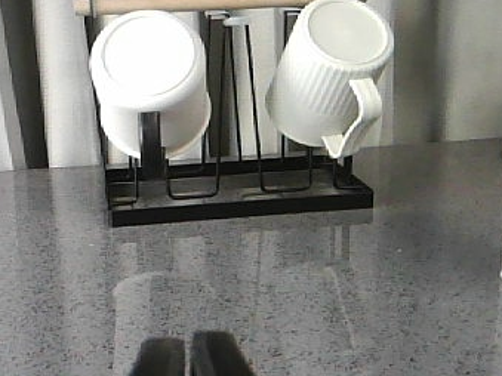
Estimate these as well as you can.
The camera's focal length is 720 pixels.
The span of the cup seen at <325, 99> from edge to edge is 8.1 cm.
